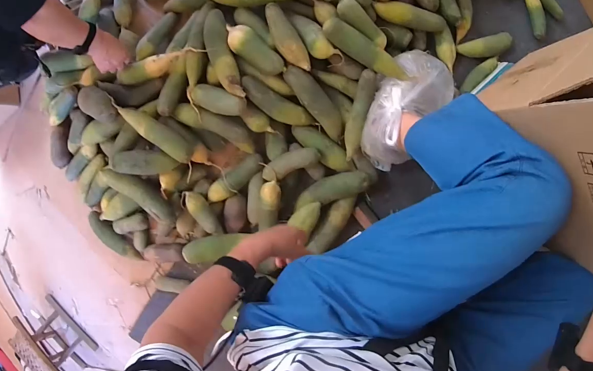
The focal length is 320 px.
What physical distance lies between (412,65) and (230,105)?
405mm

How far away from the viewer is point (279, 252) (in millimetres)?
488

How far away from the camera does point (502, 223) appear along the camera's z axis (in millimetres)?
286

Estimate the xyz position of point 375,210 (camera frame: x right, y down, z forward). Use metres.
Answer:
(0.194, 0.063, 0.766)

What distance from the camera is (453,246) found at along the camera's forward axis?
0.311 m

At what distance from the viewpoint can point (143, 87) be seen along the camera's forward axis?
0.696 meters

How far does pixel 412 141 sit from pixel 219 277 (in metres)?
0.370

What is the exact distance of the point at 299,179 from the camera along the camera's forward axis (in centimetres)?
76.8

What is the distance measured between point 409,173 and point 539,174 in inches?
17.83

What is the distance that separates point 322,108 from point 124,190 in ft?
1.692

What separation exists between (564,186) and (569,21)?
2.744 feet

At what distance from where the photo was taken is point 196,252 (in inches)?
28.21

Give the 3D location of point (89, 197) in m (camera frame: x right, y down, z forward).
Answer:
(-0.604, 0.050, 0.782)

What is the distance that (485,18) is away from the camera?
0.657 metres

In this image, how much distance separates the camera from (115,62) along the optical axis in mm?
587

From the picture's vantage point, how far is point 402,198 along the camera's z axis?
74.2 centimetres

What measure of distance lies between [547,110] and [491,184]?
0.405ft

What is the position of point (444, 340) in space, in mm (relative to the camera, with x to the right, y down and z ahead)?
(194, 214, 357)
